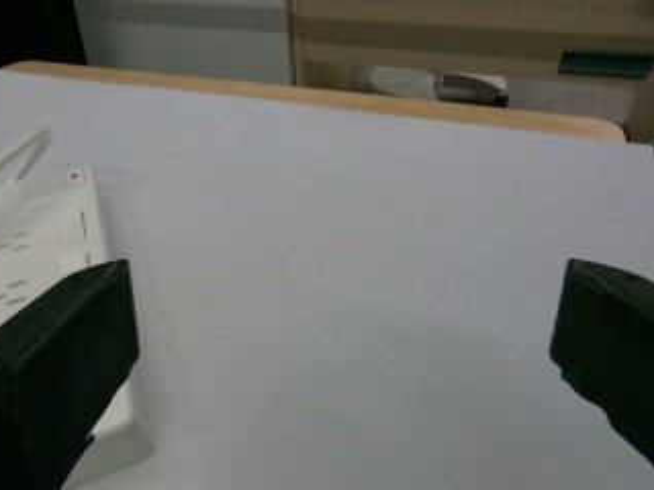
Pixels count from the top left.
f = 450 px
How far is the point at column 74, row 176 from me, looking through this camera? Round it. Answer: about 28 centimetres
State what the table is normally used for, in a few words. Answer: Holding things or working on
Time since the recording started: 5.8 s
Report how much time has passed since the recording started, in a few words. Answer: 5.8 s
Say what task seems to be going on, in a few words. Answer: Unclear; the gripper is empty
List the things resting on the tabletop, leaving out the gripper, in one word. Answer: Powerstrip
